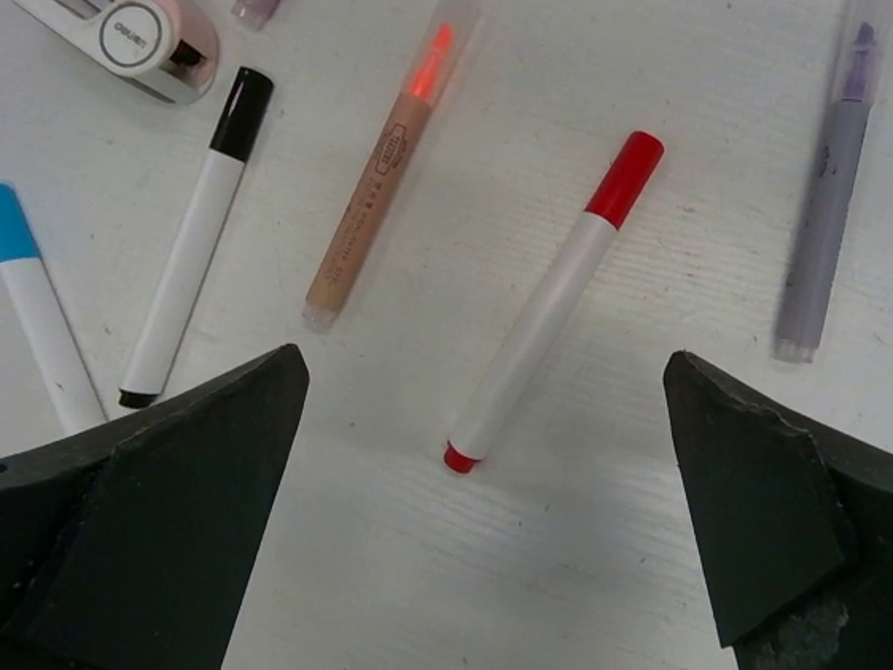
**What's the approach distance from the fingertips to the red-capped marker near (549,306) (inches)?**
1.7 in in the pointing direction.

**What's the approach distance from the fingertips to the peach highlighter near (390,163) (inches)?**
3.1 in in the pointing direction.

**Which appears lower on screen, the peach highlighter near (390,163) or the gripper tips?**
The gripper tips are lower in the photo.

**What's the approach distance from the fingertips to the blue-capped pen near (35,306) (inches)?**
2.0 in in the pointing direction.

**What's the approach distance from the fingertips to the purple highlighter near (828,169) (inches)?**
2.7 in in the pointing direction.

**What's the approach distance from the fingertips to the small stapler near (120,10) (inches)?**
4.4 in in the pointing direction.

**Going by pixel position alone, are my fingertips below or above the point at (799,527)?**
In the image, the fingertips are above the point at (799,527).

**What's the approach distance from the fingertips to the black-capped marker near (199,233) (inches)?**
2.7 in in the pointing direction.

